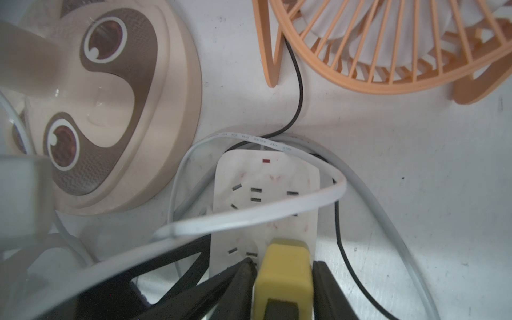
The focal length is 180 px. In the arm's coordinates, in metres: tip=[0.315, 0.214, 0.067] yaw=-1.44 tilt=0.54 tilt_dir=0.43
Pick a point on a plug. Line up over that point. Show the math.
Plug: at (282, 277)
Spot straight below the gripper: (269, 266)
Offset right in the picture ≈ 0.009 m
Offset up in the picture ≈ 0.005 m (measured in the arm's xy plane; from this camera angle, the point appears below the landing spot)
Picture right, in the arm's axes = (cos(yaw), sin(yaw)) = (cos(-1.44), sin(-1.44)) = (0.130, -0.991)
Picture up, in the arm's axes = (-sin(yaw), cos(yaw)) = (0.991, 0.130)
Move = offset right * picture right + offset up * picture up = 0.009 * (0.130, -0.991) + 0.005 * (0.991, 0.130) = (0.006, -0.008) m
Goal = tip + move = (0.315, 0.214) + (0.006, -0.008) = (0.321, 0.206) m
Distance to move = sqrt(0.006^2 + (-0.008)^2) = 0.010 m
Lined up already (within 0.02 m)? 0.010 < 0.02, so yes
